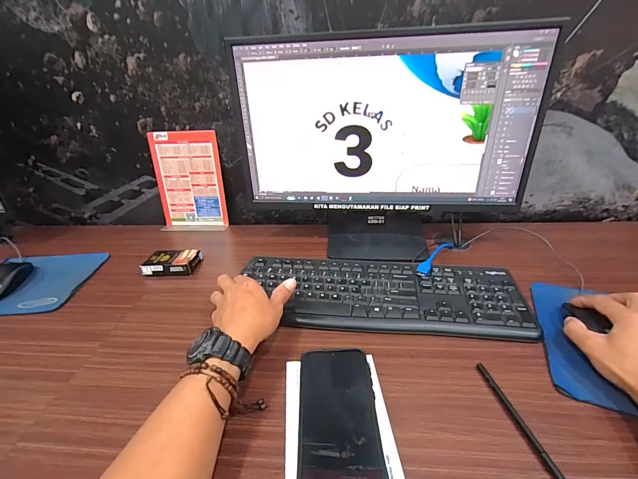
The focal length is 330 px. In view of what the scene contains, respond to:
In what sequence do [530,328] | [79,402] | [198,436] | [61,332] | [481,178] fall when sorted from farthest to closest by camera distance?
1. [481,178]
2. [61,332]
3. [530,328]
4. [79,402]
5. [198,436]

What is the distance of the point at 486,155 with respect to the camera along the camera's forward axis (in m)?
0.55

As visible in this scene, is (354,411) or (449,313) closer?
(354,411)

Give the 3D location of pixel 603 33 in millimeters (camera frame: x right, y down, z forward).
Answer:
(488, -355, 563)

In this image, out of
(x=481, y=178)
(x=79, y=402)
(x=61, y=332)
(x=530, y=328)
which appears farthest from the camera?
(x=481, y=178)

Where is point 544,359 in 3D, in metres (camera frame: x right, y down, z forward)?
(0.275, 0.146, 0.400)

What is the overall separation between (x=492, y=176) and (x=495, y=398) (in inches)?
14.45

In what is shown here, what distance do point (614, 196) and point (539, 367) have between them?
1.761ft

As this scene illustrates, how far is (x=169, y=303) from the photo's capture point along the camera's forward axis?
52.8cm

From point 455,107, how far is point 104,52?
0.67 meters

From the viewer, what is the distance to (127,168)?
755mm

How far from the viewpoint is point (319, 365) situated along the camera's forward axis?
0.39 m

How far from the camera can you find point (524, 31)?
0.47 metres

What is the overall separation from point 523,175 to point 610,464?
16.36 inches

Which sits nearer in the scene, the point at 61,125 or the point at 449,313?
the point at 449,313

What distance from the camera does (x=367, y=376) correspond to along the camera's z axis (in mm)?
374

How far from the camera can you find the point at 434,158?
1.864 ft

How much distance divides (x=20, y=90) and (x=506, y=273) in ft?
3.33

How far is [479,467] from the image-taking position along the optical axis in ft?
0.99

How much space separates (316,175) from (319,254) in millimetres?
151

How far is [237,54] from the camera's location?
1.736 ft

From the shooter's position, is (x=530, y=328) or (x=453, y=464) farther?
(x=530, y=328)

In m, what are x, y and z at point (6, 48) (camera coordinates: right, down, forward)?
(-0.621, -0.379, 0.651)
